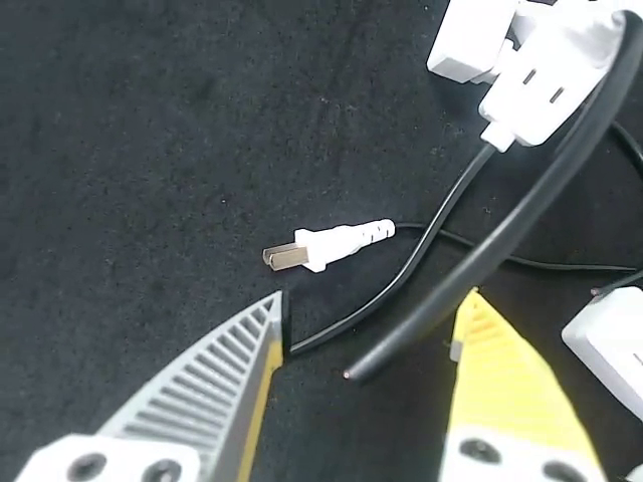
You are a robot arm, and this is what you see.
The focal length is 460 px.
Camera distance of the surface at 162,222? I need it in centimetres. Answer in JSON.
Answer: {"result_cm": 18.7}
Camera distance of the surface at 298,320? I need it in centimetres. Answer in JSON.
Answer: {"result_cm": 18.1}
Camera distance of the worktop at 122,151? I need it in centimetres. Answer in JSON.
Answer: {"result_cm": 19.2}
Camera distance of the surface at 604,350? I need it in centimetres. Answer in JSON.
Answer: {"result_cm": 17.0}
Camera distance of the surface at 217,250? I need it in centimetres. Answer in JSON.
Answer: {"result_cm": 18.5}
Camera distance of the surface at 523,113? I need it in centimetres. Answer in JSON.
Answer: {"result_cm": 17.6}
